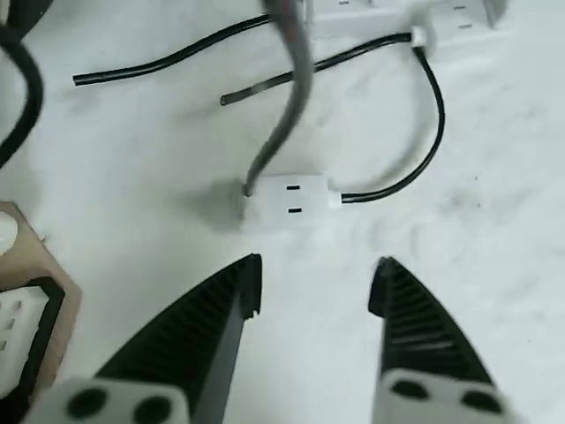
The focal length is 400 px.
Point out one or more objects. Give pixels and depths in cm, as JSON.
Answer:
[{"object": "loose white outlet socket", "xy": [290, 199], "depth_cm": 22.1}]

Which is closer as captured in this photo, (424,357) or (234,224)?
(424,357)

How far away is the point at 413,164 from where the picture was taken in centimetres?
22.7

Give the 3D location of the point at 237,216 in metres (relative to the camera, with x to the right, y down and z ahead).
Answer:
(-0.022, 0.006, 0.221)

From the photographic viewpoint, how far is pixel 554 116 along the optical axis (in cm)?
23.2

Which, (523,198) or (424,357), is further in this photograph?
(523,198)

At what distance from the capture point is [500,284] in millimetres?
217

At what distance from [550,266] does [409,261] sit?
0.077m

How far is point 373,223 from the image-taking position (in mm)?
222

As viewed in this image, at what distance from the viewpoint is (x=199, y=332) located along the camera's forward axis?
0.314 ft

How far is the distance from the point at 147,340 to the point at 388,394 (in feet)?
0.176

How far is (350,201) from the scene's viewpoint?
221 millimetres

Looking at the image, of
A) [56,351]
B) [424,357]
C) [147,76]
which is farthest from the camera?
[147,76]

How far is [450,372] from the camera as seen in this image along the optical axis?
8.2 cm

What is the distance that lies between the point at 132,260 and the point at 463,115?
0.666 feet

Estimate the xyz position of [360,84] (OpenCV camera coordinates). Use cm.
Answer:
(4.9, -7.2, 23.6)

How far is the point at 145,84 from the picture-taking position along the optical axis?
0.768 ft

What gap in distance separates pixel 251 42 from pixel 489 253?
181 mm
